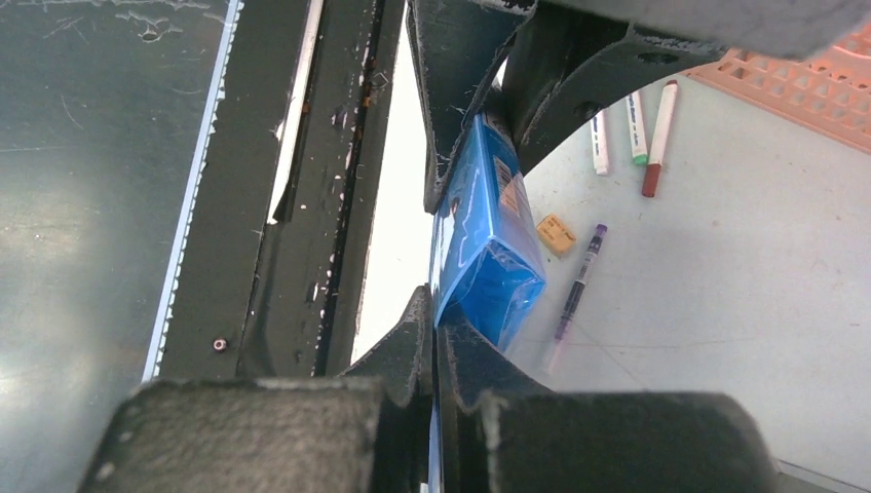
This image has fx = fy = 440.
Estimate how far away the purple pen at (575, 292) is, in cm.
39.5
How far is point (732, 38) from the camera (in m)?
0.078
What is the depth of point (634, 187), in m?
0.417
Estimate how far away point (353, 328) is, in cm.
36.7
